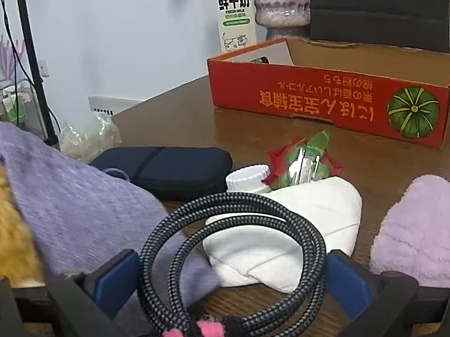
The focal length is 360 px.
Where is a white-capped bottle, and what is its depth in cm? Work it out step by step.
Location: (246, 177)
Opposite edges: (225, 181), (266, 178)
Span in the image = √((266 - 225)² + (181 - 178)²) = 41 px
Real span ≈ 3.4 cm
Depth = focal length · real span / span in the image = 360 · 3.4 / 41 = 29.9 cm
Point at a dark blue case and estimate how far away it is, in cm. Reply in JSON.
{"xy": [169, 165], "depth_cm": 30.9}
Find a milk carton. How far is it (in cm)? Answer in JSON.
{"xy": [232, 9], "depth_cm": 63.1}
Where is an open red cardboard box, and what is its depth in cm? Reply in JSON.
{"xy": [327, 104], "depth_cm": 40.6}
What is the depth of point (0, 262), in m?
0.11
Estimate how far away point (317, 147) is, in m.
0.28
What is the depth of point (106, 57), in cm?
116.8
